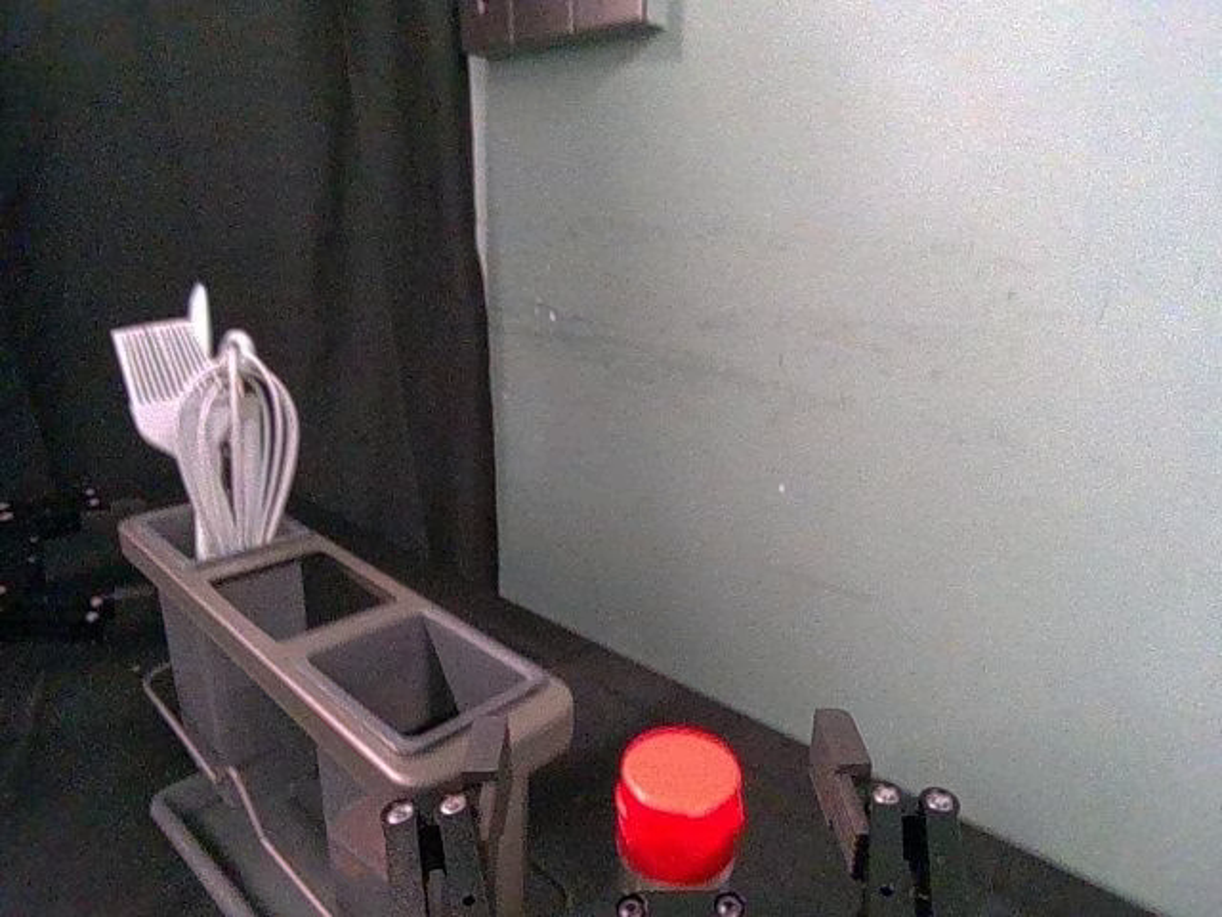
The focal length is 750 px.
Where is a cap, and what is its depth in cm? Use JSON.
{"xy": [682, 799], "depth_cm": 17.1}
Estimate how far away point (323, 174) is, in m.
0.850
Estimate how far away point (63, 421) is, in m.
0.777
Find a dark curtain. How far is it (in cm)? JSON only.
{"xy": [231, 191], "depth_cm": 80.4}
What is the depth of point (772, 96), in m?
0.679
